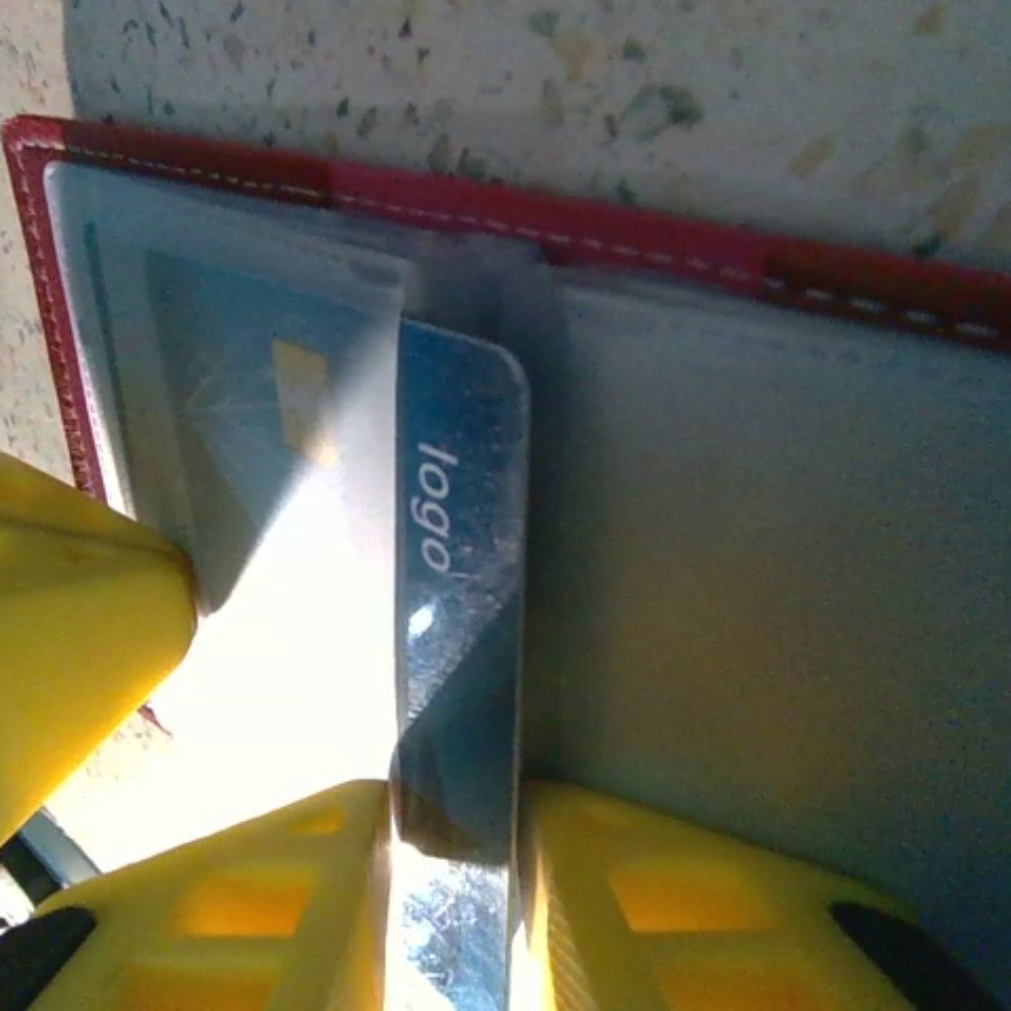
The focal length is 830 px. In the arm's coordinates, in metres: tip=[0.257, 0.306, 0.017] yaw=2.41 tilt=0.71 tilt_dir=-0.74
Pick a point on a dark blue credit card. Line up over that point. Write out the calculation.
Dark blue credit card: pixel (462, 483)
Where the gripper would land: (455, 820)
Gap right in the image ≈ 0.002 m
Gap up in the image ≈ 0.044 m
Image right, in the arm's axes = (cos(yaw), sin(yaw)) = (cos(2.41), sin(2.41)) = (-0.744, 0.668)
Image up, in the arm's axes = (-sin(yaw), cos(yaw)) = (-0.668, -0.744)
Move = gap right × image right + gap up × image up = 0.002 × (-0.744, 0.668) + 0.044 × (-0.668, -0.744) = (-0.031, -0.031) m
Goal = tip + move = (0.257, 0.306) + (-0.031, -0.031) = (0.226, 0.275) m
Distance to move = √((-0.031)² + (-0.031)²) = 0.044 m
Lined up already (within 0.02 m)? 0.044 ≥ 0.02, so no
